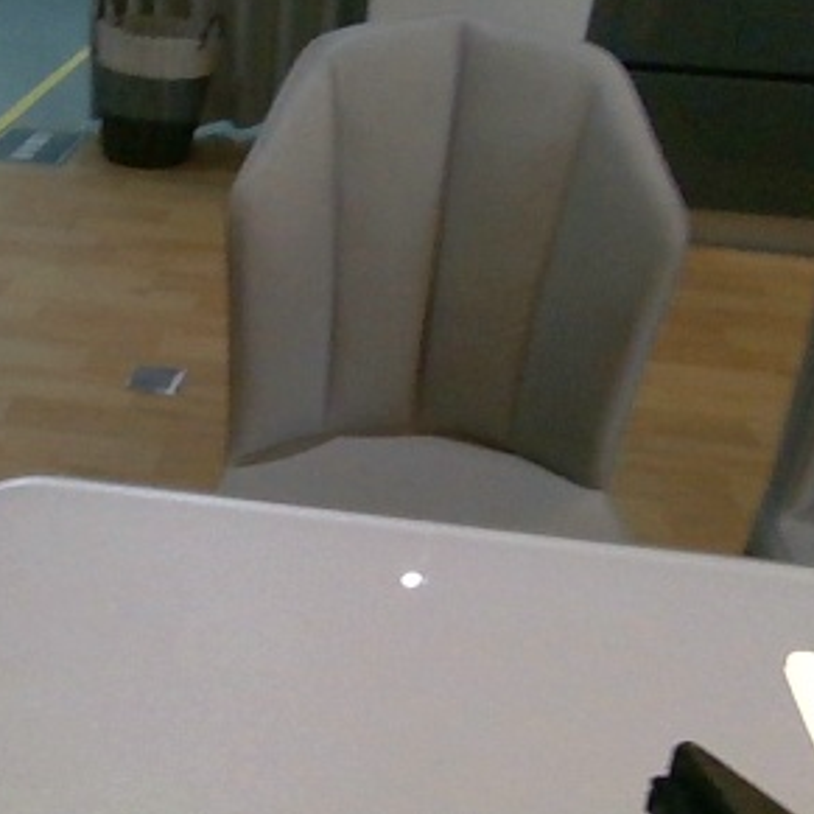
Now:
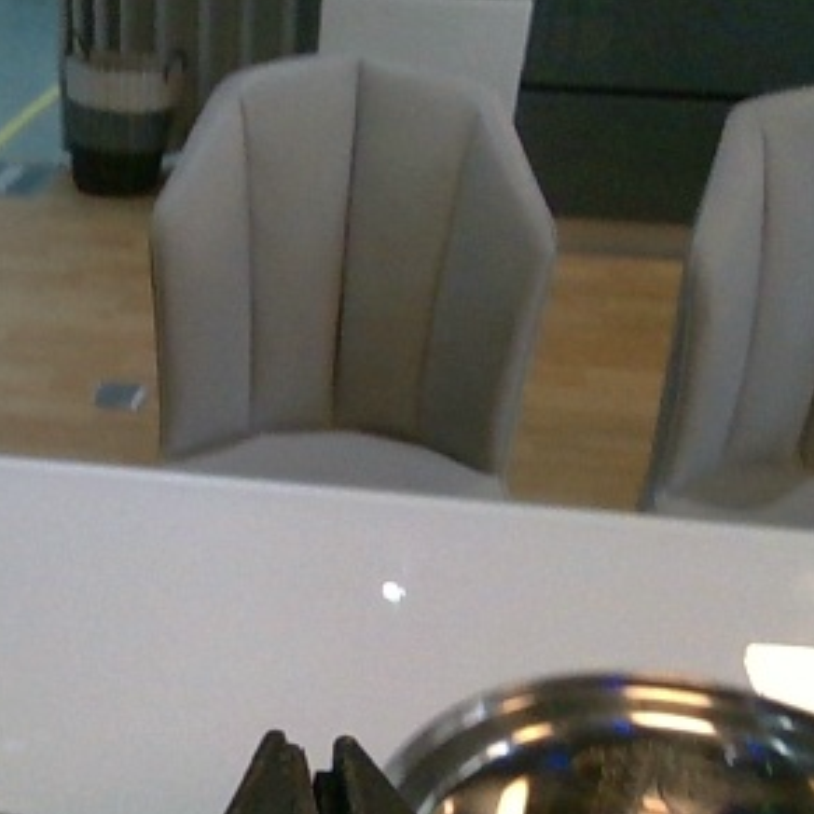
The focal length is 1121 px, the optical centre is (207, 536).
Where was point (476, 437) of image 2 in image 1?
[579, 448]
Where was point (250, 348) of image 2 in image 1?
[328, 342]
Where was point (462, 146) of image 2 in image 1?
[579, 123]
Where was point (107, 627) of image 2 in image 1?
[240, 713]
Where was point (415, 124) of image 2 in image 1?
[527, 96]
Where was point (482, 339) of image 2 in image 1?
[593, 340]
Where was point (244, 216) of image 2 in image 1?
[330, 196]
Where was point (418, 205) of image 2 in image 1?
[525, 188]
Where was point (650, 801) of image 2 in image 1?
out of view
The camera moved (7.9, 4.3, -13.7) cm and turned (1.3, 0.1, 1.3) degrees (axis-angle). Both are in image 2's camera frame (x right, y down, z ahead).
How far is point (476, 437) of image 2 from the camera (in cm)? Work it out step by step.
Match in image 1: (579, 448)
Lens distortion: small
Corrected for the turn = (579, 448) rotated by (-1.3, -0.1, -1.3) degrees = (574, 465)
Shift in x = 574 - 476 = 98 px
Pixels from centre = 574 - 207 = 367 px
Depth = (focal length * move right - pixels from centre * move ahead) / shift = (1121 * 7.9 - 367 * (-13.7)) / 98 = (8855.9 - (-5027.9)) / 98 = 13883.8 / 98 = 141.7 cm
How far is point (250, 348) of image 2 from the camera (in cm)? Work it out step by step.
Match in image 1: (328, 342)
Lens distortion: small
Corrected for the turn = (328, 342) rotated by (-1.3, -0.1, -1.3) degrees = (321, 365)
Shift in x = 321 - 250 = 71 px
Pixels from centre = 321 - 207 = 114 px
Depth = (focal length * move right - pixels from centre * move ahead) / shift = (1121 * 7.9 - 114 * (-13.7)) / 71 = (8855.9 - (-1561.8)) / 71 = 10417.7 / 71 = 146.7 cm
